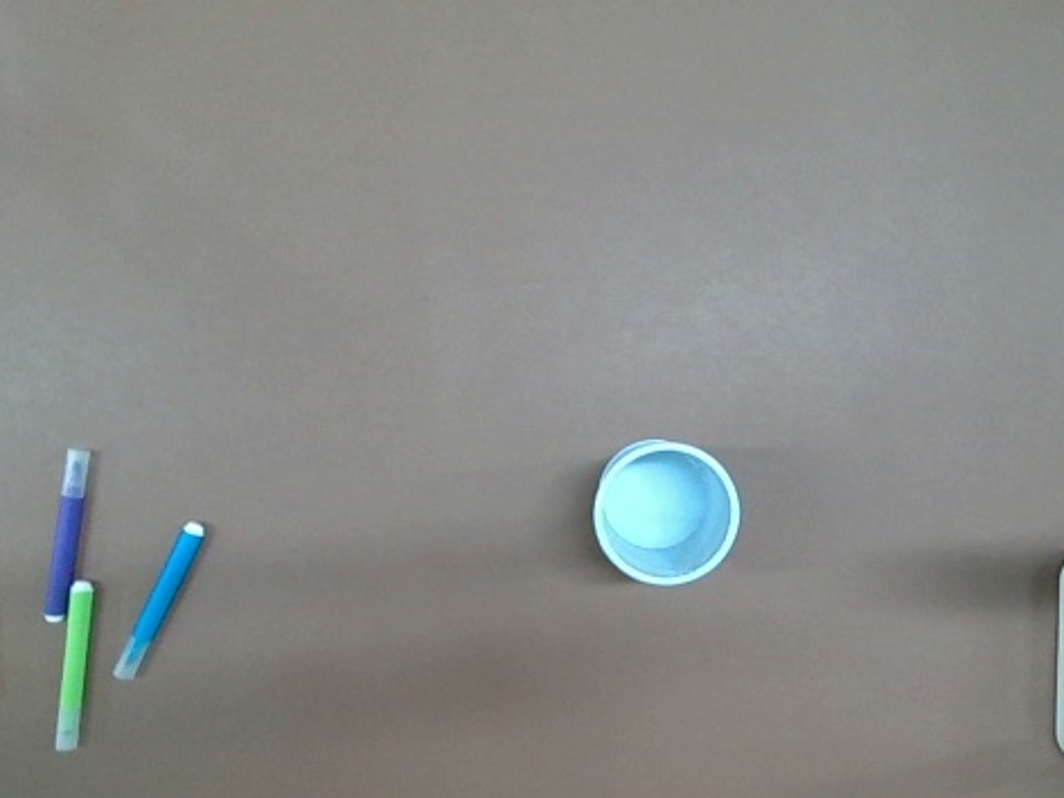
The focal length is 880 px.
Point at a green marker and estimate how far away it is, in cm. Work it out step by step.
Position in the image: (73, 666)
Edge pixels: (67, 752), (84, 579)
Apparent size = √((84 − 67)² + (752 − 579)²) = 174 px
Actual size ≈ 13.7 cm
Distance from the camera = focal length × actual size ÷ apparent size = 880 × 13.7 ÷ 174 = 69.3 cm
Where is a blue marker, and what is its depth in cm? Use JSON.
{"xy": [158, 598], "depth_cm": 64.9}
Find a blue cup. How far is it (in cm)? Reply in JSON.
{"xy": [663, 512], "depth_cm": 63.7}
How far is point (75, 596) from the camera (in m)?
0.65
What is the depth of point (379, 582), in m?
0.65
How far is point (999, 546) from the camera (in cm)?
63.7
